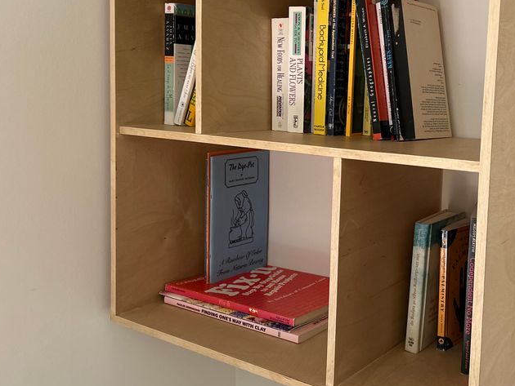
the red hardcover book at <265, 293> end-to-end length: 0.27 meters
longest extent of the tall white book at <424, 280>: 0.21 meters
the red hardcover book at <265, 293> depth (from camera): 1.49 meters
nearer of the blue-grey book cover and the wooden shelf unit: the wooden shelf unit
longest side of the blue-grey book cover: 0.22 meters
